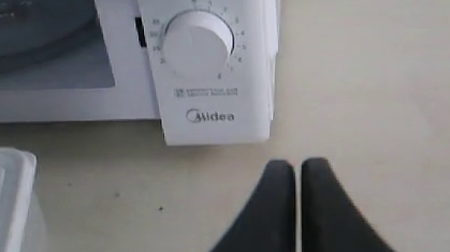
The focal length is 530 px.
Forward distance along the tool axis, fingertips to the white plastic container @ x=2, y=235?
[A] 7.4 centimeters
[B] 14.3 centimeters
[B] 14.3 centimeters
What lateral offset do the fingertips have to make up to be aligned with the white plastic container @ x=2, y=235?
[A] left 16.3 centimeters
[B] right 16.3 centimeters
[A] left 16.3 centimeters
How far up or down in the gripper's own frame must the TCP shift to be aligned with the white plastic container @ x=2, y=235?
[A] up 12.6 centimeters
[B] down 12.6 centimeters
[B] down 12.6 centimeters
